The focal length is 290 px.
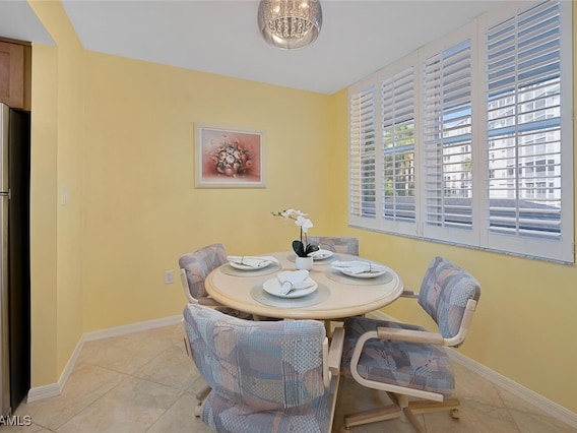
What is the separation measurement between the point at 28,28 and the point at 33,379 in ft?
6.83

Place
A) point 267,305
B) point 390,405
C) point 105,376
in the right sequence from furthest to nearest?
point 105,376, point 390,405, point 267,305

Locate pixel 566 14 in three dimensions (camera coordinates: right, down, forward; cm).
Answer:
(154, -112, 161)

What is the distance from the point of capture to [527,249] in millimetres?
1814

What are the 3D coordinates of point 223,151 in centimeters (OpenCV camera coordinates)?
(-68, -68, 301)

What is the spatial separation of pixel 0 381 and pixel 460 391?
2.72 metres

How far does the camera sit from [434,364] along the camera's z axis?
134 centimetres

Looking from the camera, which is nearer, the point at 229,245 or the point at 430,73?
the point at 430,73

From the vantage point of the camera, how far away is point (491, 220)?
200cm

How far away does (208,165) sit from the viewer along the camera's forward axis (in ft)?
9.68

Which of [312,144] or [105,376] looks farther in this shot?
[312,144]

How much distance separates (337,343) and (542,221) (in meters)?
1.49

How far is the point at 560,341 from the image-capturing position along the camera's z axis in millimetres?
1665

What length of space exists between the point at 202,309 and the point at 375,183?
2445 mm

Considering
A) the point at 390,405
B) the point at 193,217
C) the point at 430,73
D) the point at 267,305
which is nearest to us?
the point at 267,305

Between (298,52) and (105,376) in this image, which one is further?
(298,52)

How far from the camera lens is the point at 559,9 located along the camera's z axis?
5.38ft

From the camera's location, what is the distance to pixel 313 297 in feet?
4.52

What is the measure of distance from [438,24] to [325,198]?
81.2 inches

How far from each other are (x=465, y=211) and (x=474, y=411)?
129 cm

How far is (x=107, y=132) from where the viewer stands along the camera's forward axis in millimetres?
2552

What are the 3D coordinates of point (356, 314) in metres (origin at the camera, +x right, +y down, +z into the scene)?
(0.29, 0.41, 1.22)

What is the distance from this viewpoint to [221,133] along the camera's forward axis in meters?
2.99
